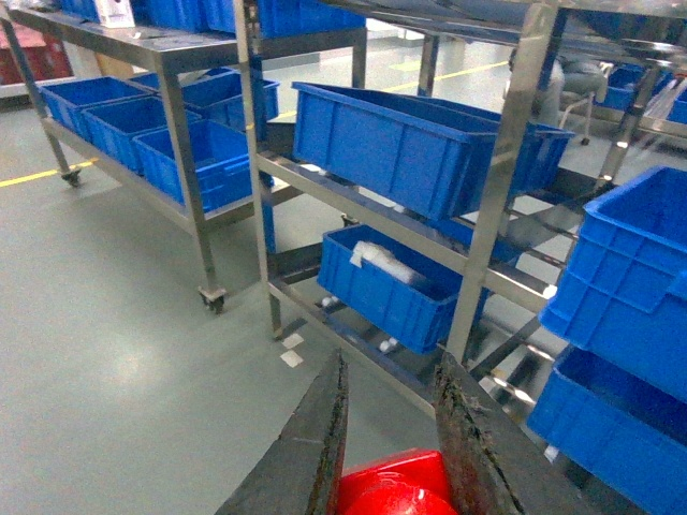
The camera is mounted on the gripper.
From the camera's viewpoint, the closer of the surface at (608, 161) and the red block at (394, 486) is the red block at (394, 486).
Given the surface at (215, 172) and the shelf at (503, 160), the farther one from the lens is the surface at (215, 172).
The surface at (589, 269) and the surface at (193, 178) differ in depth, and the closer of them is the surface at (589, 269).
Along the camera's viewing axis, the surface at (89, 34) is 1.3 metres out.
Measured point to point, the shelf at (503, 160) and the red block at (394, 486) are 0.6 metres apart.
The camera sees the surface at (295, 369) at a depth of 1.4 metres.
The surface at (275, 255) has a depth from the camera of 1.3 metres.
